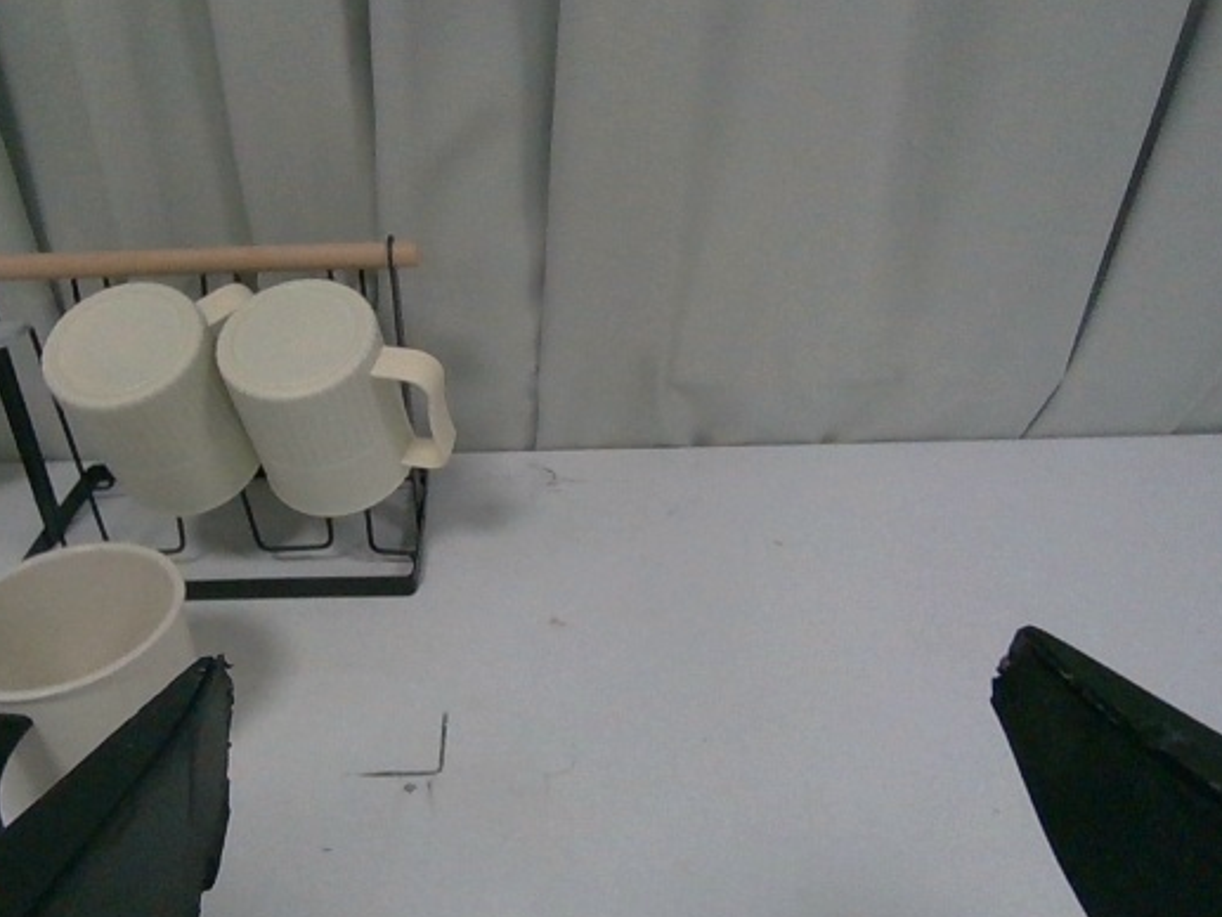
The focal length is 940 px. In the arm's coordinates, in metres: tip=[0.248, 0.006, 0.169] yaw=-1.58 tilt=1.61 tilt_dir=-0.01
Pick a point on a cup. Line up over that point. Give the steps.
Cup: pixel (313, 374)
Spot straight below the gripper: below the picture
Error right in the picture ≈ -0.095 m
Error up in the picture ≈ 0.303 m
Picture right, in the arm's axes = (cos(yaw), sin(yaw)) = (cos(-1.58), sin(-1.58)) = (-0.009, -1.000)
Picture up, in the arm's axes = (-sin(yaw), cos(yaw)) = (1.000, -0.009)
Move = error right × picture right + error up × picture up = -0.095 × (-0.009, -1.000) + 0.303 × (1.000, -0.009) = (0.304, 0.092) m
Target = tip + move = (0.248, 0.006) + (0.304, 0.092) = (0.552, 0.098) m
Length of the move = √(0.304² + 0.092²) = 0.318 m
Already lined up (within 0.02 m)? 0.318 ≥ 0.02, so no
